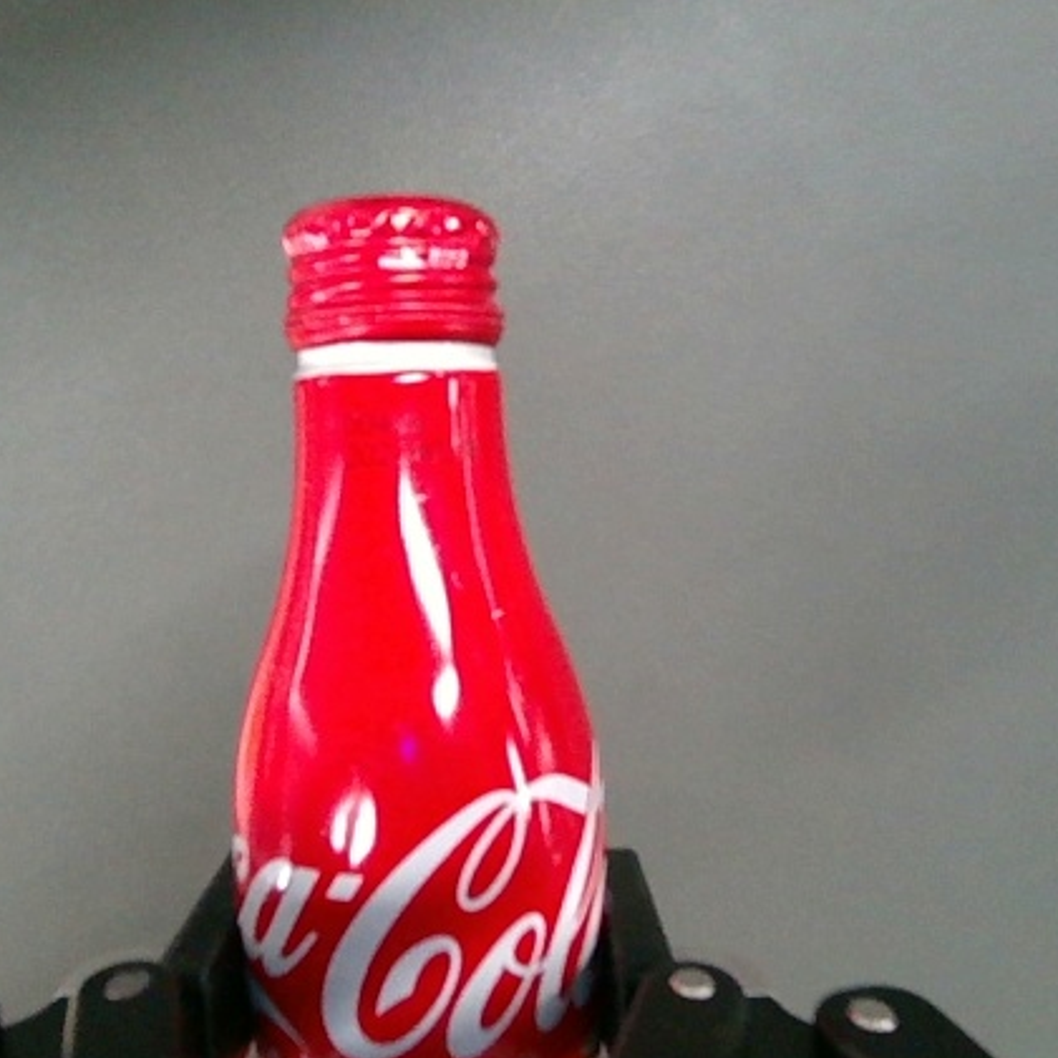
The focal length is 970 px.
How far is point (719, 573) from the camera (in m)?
0.40
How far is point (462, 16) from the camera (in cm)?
35.1
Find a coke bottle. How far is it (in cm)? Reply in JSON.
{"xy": [416, 850], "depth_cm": 10.6}
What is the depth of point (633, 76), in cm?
36.0
